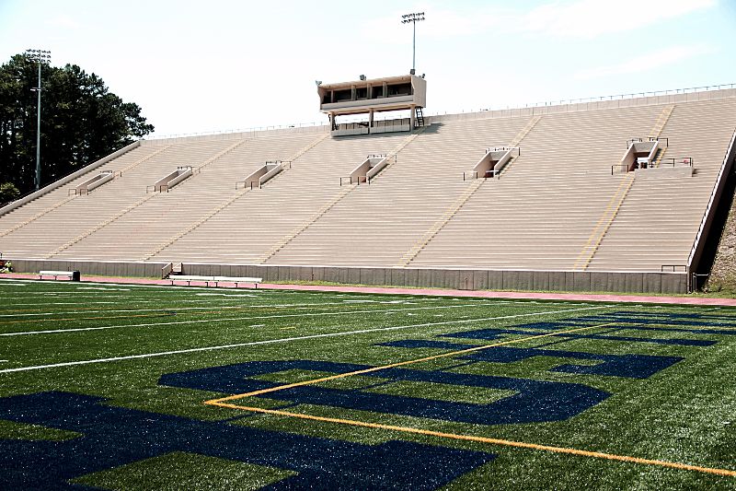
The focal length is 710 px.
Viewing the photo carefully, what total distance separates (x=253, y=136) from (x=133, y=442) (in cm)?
4950

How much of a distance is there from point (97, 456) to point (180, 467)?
23.3 inches

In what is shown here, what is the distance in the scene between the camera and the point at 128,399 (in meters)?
6.01

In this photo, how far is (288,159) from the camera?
151 feet

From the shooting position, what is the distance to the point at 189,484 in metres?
3.91

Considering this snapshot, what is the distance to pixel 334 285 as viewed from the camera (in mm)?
27953

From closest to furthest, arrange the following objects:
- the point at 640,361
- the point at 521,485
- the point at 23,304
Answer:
1. the point at 521,485
2. the point at 640,361
3. the point at 23,304

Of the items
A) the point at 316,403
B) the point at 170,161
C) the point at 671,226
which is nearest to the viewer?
the point at 316,403

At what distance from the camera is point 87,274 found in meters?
33.1

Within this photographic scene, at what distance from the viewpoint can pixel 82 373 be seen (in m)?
7.28

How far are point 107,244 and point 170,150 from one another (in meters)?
18.1

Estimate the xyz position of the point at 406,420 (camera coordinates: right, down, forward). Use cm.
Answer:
(29, 132, 540)

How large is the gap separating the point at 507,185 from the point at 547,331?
23.6 m

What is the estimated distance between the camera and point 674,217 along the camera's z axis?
28.2 m

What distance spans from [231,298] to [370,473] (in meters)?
16.6

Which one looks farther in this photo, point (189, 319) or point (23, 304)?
point (23, 304)

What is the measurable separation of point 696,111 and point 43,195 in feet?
135

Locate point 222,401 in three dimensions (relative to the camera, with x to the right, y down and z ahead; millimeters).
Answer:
(-1227, 1308, 6016)

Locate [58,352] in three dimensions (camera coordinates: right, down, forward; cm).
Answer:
(-380, 131, 877)

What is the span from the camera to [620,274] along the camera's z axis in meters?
24.2

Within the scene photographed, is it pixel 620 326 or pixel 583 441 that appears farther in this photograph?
pixel 620 326

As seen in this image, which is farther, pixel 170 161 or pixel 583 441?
pixel 170 161

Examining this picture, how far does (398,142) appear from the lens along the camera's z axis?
45312mm
